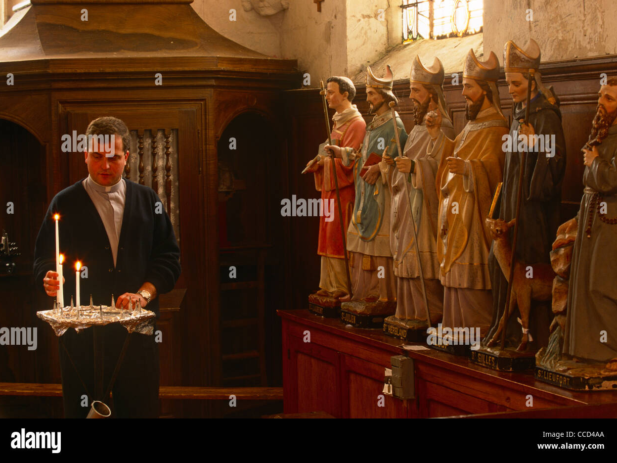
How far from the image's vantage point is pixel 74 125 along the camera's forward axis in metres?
7.11

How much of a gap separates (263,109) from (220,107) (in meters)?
0.45

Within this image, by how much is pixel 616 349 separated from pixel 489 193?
1.09 metres

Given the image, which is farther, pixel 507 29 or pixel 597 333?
pixel 507 29

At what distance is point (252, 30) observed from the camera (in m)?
8.48

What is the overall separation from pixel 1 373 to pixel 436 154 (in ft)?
15.7

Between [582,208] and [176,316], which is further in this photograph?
[176,316]

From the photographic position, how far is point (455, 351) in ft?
15.5

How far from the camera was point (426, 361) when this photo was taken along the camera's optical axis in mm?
4813

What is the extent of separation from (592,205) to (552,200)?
0.36 m

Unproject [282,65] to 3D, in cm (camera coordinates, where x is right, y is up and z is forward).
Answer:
(-23, 149, 775)

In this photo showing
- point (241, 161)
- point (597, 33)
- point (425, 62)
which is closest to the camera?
point (597, 33)

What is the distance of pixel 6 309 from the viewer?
770cm

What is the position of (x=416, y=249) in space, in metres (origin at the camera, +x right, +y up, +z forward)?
(0.62, -0.10, 5.01)

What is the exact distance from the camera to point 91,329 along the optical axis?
11.8 feet

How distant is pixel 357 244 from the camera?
5610mm

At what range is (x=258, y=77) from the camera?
7.58m

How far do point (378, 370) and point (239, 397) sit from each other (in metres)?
1.18

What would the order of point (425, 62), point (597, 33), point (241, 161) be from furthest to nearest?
1. point (241, 161)
2. point (425, 62)
3. point (597, 33)

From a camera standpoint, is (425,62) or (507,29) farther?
(425,62)

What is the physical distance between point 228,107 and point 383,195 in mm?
2427

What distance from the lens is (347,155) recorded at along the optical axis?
568cm

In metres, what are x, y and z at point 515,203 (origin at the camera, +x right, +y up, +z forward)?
(1.00, 0.14, 4.18)
